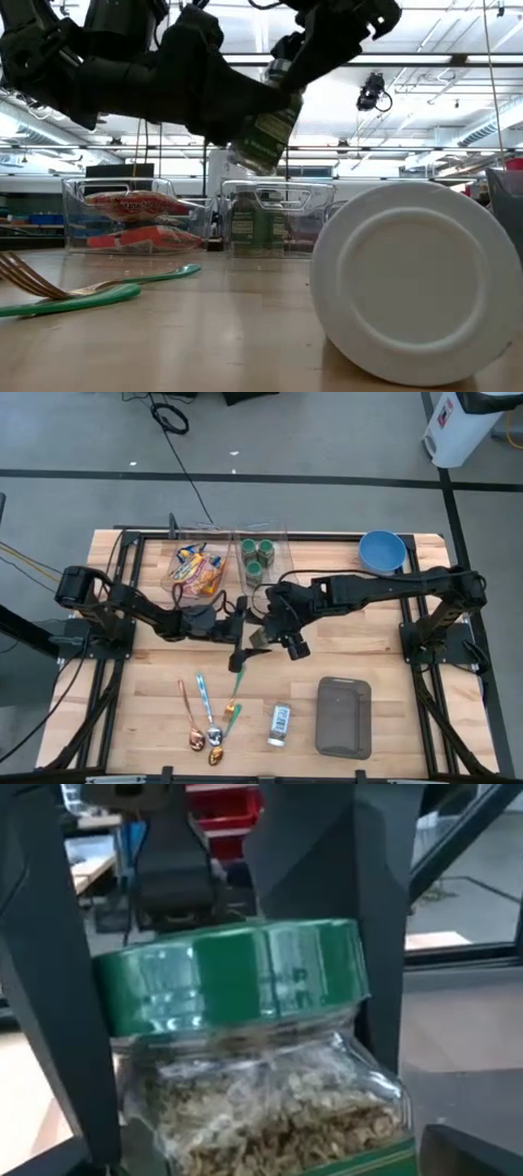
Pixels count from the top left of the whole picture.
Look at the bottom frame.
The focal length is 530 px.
### Determine how far the end effector tips are from the oregano jar at pixel (261, 1149). Give it in m.
The straight-line distance between the gripper tips and the oregano jar at pixel (261, 1149) is 0.035 meters.

